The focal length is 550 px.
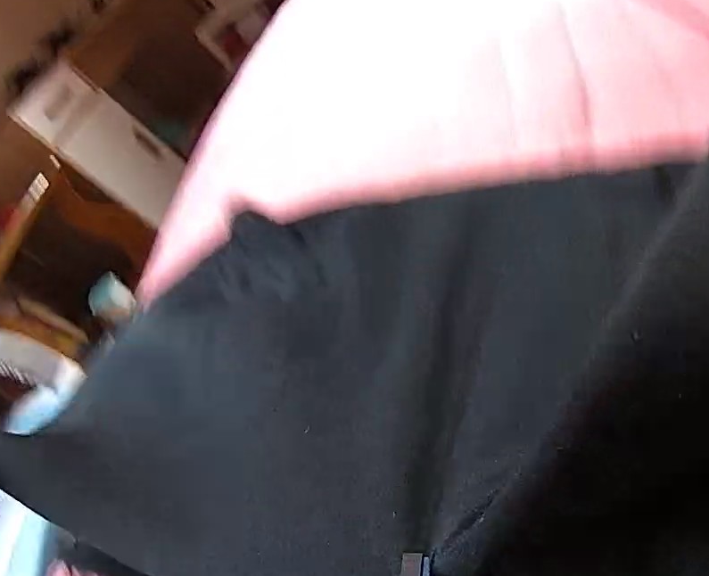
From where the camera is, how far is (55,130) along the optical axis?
1.37 metres

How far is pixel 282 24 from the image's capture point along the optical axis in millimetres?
785

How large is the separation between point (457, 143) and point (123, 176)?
56.55 inches

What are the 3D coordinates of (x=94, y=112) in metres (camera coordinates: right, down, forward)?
(-0.787, -0.570, 1.490)

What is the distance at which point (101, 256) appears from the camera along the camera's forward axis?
4.748 feet

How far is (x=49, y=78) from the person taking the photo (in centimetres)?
138.2

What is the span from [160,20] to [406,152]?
6.778ft

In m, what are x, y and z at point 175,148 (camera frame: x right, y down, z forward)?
(-0.643, -0.524, 1.873)

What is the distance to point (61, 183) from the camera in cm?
133.8

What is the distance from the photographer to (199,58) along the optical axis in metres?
2.07

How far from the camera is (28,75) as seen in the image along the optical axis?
170.7 centimetres

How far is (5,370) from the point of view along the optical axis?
872 mm

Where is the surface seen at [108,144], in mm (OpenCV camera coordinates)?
(-738, -466, 1510)

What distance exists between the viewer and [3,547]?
0.74 meters
